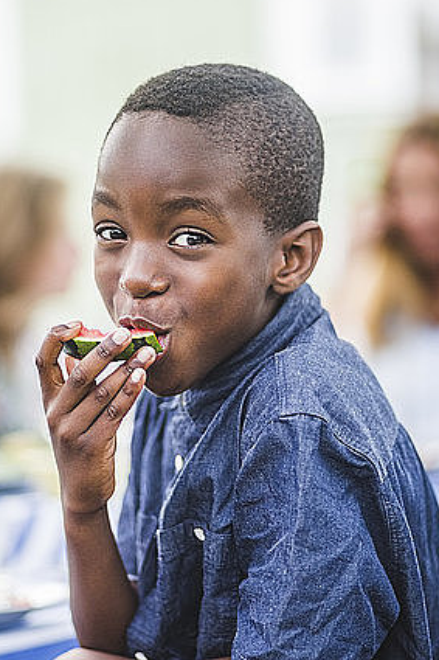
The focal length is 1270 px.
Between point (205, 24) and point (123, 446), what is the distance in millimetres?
5764

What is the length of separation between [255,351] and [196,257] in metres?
0.18

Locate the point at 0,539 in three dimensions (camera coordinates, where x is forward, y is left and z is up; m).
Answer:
(2.81, 0.48, -0.46)

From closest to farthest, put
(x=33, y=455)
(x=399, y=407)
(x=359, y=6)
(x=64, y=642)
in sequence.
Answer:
(x=64, y=642) < (x=33, y=455) < (x=399, y=407) < (x=359, y=6)

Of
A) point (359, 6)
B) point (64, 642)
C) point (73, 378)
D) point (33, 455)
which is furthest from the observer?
point (359, 6)

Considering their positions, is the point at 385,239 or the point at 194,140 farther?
the point at 385,239

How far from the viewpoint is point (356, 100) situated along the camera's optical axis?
8009mm

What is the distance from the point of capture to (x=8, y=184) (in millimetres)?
4294

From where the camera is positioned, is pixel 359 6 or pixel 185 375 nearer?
pixel 185 375

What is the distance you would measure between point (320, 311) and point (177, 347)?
0.86ft

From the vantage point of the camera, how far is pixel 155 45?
28.0ft

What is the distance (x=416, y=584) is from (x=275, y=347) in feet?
1.13

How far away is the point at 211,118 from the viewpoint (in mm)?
1518

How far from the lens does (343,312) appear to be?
16.3ft

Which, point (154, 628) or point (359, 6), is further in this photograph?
point (359, 6)

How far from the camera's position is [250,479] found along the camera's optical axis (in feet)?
4.91

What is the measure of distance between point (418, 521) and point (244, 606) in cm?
31

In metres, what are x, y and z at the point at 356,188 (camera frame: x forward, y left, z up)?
(6.39, -0.68, 0.71)

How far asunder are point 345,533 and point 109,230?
47cm

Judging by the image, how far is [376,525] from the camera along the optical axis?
1.54 metres

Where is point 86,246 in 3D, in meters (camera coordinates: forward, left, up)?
(5.07, 0.53, 0.33)

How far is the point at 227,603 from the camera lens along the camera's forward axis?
160 cm

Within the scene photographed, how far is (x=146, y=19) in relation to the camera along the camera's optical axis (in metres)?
8.50
